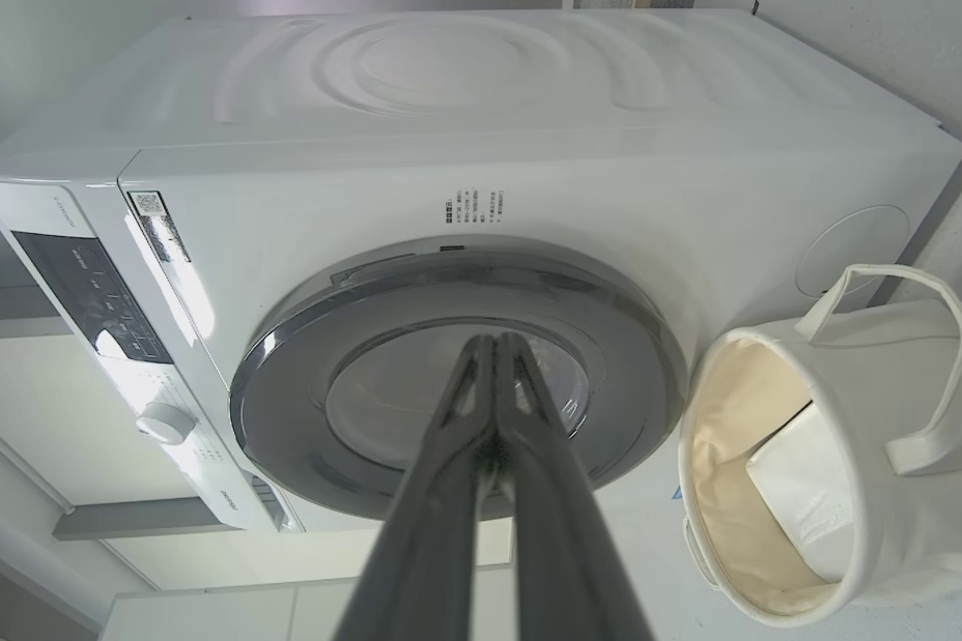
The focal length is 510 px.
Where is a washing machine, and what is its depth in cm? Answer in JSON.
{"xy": [322, 194], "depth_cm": 39.2}
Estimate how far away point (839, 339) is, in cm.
41.7
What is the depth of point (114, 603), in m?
2.11
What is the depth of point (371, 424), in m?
0.61
